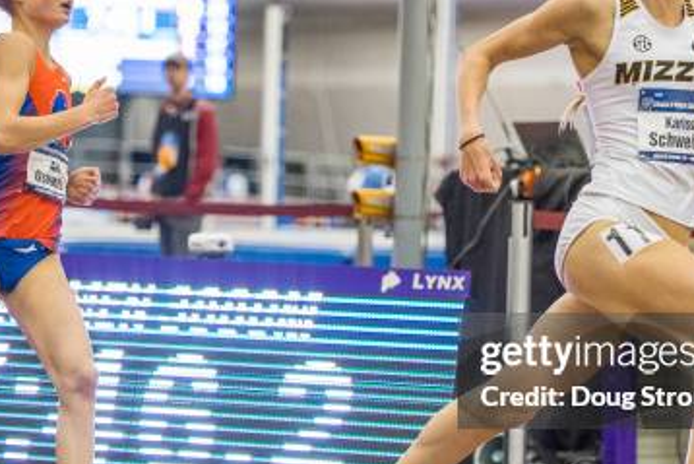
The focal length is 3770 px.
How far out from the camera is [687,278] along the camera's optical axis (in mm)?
9812

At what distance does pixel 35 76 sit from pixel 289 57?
42964 mm

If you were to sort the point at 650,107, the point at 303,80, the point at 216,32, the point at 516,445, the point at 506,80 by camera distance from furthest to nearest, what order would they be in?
the point at 303,80 > the point at 506,80 > the point at 216,32 > the point at 516,445 > the point at 650,107

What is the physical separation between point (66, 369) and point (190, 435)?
143 inches

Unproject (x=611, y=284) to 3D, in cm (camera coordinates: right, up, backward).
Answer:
(70, -14, -1001)

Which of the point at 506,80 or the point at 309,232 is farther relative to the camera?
the point at 506,80

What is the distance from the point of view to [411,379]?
47.4 ft

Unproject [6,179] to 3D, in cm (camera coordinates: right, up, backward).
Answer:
(-103, 16, -1145)

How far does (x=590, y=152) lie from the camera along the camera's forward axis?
11.7m

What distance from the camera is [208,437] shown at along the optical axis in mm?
14776

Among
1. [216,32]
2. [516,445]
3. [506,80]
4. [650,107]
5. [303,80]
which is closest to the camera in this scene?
[650,107]

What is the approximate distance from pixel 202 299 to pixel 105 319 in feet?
1.37

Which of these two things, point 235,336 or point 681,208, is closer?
point 681,208

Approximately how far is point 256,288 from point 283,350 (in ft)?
1.01

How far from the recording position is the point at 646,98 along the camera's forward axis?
1019 centimetres

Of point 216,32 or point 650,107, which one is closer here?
point 650,107

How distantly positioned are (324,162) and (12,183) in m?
41.2

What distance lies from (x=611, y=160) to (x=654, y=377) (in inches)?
180

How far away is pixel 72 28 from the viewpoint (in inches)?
1075

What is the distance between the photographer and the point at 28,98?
1140 cm

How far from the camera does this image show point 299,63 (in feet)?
178

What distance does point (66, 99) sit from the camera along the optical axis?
458 inches

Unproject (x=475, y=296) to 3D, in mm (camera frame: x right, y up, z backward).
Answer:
(548, -272, -16031)
